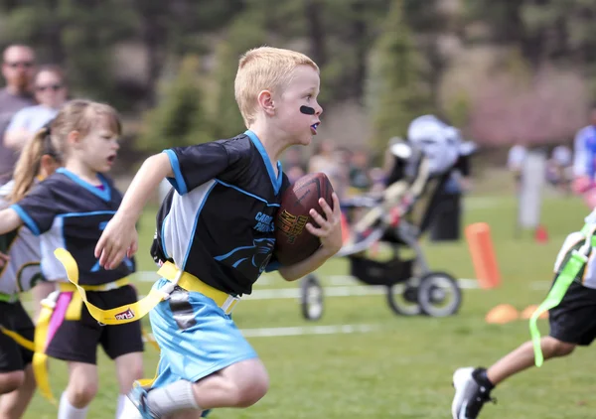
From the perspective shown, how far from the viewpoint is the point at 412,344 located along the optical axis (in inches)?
722

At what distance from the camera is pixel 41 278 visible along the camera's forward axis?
1116 centimetres

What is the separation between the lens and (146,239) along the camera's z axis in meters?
46.2

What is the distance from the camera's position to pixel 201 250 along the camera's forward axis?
26.8 ft

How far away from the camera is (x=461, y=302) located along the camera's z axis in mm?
22672

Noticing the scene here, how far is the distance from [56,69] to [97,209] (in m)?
6.33

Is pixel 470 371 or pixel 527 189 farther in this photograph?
pixel 527 189

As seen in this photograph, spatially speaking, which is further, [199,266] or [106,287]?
[106,287]

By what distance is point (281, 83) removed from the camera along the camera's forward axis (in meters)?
8.31

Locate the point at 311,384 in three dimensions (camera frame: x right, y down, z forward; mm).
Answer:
(96, 1255, 14555)

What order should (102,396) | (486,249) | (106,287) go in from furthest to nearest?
(486,249) > (102,396) > (106,287)

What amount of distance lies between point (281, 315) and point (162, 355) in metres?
14.2

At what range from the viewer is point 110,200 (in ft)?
33.4

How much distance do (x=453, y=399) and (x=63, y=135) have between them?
330 cm

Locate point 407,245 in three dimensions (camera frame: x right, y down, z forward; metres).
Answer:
(1.24, 0.41, 23.02)

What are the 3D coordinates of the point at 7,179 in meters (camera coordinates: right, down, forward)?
(-1.67, -0.17, 11.67)

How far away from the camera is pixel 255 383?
7652 millimetres

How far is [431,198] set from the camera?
2306cm

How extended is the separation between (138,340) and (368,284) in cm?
1257

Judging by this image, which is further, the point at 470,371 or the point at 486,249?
the point at 486,249

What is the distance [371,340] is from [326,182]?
34.2 feet

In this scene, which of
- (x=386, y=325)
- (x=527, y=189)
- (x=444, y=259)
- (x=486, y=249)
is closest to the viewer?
(x=386, y=325)

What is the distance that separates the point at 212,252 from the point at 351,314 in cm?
1456
